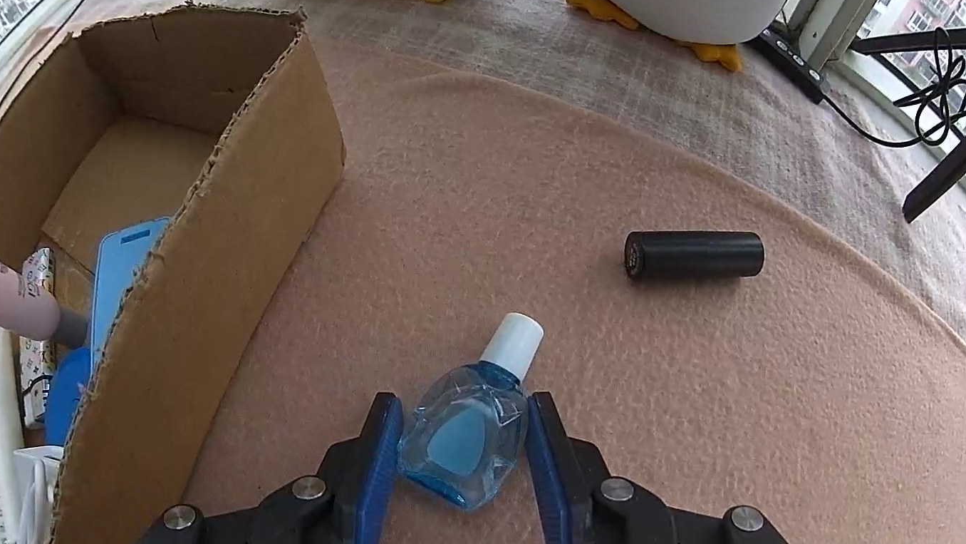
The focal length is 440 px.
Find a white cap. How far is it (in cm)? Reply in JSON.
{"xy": [516, 339], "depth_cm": 12.5}
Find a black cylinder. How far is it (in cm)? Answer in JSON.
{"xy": [655, 255], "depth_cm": 13.0}
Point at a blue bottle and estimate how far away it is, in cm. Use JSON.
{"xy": [461, 442], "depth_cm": 10.8}
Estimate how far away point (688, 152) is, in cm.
16.0
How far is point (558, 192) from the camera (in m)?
0.154
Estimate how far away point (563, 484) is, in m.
0.079
